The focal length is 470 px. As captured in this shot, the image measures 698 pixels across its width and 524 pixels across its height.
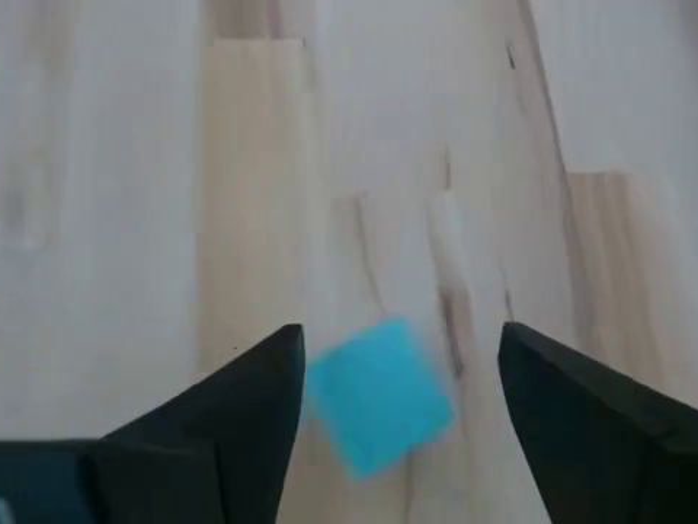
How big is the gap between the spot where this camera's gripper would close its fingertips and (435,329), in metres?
0.044

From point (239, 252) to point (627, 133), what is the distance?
0.153m

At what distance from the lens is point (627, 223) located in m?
0.168

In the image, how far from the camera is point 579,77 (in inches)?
7.30

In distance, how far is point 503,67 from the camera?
18.3 centimetres

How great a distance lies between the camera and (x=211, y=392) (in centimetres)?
7.1

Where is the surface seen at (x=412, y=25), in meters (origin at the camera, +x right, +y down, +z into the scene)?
(0.025, -0.093, 0.185)

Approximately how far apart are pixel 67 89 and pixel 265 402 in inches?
5.69

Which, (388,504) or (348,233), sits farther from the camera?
(348,233)

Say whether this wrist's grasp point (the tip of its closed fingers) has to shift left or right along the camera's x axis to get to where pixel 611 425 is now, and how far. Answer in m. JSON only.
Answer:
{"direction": "right", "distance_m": 0.024}

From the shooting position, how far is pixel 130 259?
14.8cm

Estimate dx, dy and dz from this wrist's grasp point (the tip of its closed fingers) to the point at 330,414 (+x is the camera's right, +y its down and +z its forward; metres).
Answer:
(-0.019, 0.025, 0.030)

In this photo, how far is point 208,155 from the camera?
161 millimetres

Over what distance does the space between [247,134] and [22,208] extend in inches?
2.92

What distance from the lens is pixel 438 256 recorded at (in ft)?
0.517

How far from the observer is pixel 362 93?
0.569 ft

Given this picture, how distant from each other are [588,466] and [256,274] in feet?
0.349

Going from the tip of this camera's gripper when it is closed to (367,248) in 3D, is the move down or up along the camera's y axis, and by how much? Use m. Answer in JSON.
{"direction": "up", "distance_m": 0.024}

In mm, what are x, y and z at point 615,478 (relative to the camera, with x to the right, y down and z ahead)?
(38, 30, 65)

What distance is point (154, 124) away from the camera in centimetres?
16.2

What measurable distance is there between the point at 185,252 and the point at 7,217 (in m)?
0.055

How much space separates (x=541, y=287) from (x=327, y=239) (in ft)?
0.242

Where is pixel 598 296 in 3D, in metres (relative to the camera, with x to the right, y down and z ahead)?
(0.085, 0.012, 0.159)

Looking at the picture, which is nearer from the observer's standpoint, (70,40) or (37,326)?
(37,326)

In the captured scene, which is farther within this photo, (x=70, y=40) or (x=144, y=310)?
(x=70, y=40)
